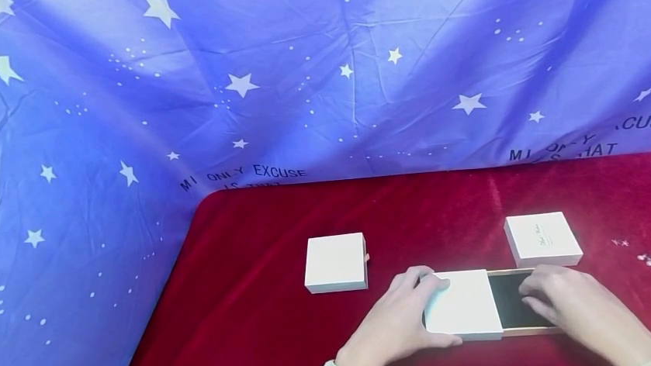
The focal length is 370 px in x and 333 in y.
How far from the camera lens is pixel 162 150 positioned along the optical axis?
2.133ft

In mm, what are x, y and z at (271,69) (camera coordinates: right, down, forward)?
(-73, -174, 506)

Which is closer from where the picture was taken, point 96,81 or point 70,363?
point 70,363

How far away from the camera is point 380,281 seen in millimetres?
558

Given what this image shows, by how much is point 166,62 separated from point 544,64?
0.499m

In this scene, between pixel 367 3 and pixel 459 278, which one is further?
pixel 459 278

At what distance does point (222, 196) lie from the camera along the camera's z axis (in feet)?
2.519

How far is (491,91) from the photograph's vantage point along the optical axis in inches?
19.26

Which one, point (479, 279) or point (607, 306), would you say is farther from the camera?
point (479, 279)

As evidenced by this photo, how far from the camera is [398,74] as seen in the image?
464 mm

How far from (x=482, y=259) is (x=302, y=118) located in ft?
1.214

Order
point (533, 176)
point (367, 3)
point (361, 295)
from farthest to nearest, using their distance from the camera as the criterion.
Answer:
point (533, 176) → point (361, 295) → point (367, 3)

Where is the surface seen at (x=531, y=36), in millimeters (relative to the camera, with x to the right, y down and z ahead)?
(241, -190, 413)

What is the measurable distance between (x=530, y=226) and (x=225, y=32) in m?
0.507

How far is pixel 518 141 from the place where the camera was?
56.8cm

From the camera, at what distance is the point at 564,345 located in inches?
17.27

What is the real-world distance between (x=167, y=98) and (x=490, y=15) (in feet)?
1.495

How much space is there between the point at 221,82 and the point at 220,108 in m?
0.058

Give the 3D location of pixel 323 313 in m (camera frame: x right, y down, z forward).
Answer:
(-0.002, 0.218, 0.550)

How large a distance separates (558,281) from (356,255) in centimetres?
27.0

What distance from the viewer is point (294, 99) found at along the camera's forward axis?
0.562 metres

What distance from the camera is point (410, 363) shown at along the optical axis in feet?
1.537

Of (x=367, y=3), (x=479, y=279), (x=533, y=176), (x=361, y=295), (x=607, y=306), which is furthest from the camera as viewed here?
(x=533, y=176)
